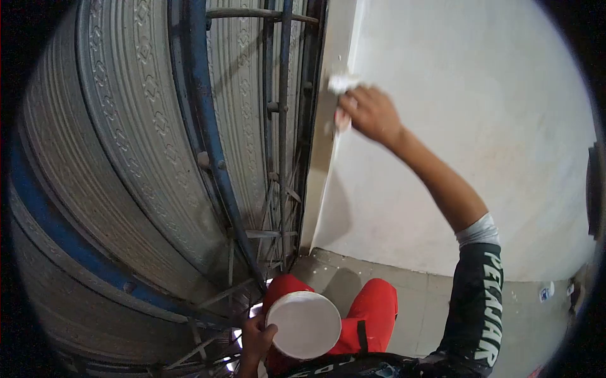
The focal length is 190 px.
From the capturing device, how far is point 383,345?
44.1 centimetres

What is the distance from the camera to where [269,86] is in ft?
0.898

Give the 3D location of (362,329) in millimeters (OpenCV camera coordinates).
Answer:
(183, 452, 495)

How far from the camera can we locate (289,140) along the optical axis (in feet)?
1.640

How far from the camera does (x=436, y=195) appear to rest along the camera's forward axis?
27.4 centimetres

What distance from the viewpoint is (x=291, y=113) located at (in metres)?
0.443

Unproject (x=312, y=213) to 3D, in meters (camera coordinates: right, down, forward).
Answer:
(0.025, 0.082, 0.723)

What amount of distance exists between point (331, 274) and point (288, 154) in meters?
0.697

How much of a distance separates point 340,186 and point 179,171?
1.803 feet

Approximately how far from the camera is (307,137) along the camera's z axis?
488 millimetres

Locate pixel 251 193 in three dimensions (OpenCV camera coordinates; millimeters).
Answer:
(-126, 6, 438)

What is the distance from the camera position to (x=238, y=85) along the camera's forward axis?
25.5 cm

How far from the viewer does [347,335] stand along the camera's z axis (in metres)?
0.493

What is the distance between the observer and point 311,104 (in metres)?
0.415
